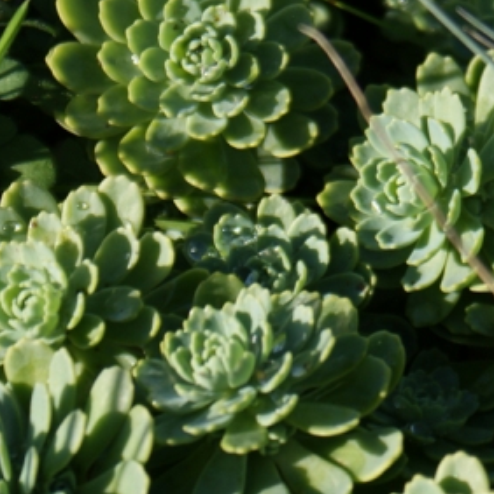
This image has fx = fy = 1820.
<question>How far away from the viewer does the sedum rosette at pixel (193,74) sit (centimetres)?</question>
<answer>22.0</answer>
